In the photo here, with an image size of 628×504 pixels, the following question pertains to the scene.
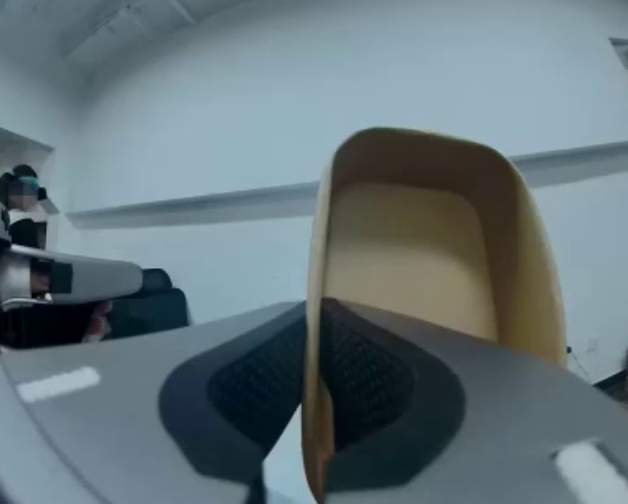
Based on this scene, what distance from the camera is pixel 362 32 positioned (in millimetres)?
1094

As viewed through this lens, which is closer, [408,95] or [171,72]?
[408,95]

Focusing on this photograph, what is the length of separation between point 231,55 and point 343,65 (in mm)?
848

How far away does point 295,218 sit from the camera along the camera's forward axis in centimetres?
138.5

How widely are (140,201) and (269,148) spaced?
3.444ft

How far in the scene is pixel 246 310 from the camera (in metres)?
1.469

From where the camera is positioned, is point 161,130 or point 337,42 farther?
point 161,130

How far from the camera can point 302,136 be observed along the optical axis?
1219 millimetres

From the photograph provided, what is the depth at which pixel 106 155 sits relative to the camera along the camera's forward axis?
5.568 feet

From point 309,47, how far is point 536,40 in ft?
4.674

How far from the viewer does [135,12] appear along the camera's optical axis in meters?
1.193

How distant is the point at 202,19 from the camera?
55.74 inches

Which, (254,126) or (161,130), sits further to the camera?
(161,130)

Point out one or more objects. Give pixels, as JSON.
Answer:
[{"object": "container", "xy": [431, 246]}]

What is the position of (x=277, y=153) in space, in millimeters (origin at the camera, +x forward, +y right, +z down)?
(1261, -202, -522)

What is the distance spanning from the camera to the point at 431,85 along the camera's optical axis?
1017mm

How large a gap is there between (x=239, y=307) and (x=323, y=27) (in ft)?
5.948

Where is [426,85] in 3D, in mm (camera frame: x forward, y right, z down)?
(1024, 592, -833)
